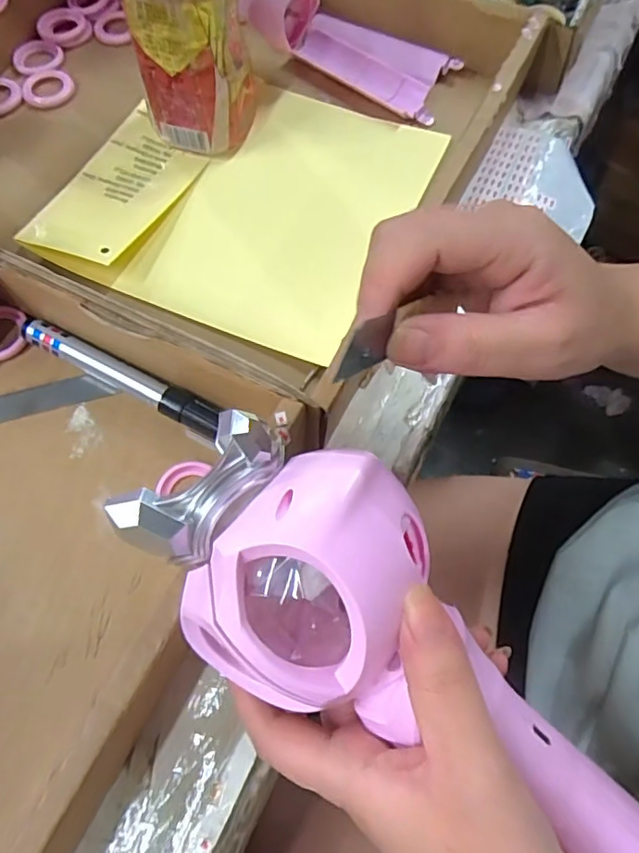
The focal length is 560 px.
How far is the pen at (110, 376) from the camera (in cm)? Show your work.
Edge pixels: (25, 323), (217, 425)
Real size parallel to the image plane ≈ 12.4 cm
Size in pixels = √((217 − 25)² + (425 − 323)²) = 217 px
Distance from the camera = focal length × real size ÷ size in pixels = 560 × 12.4 ÷ 217 = 32.0 cm
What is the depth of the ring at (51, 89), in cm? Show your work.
Edge pixels: (21, 88), (75, 88)
Real size parallel to the image plane ≈ 4.1 cm
Size in pixels = 75 − 21 = 54 px
Distance from the camera = focal length × real size ÷ size in pixels = 560 × 4.1 ÷ 54 = 42.5 cm
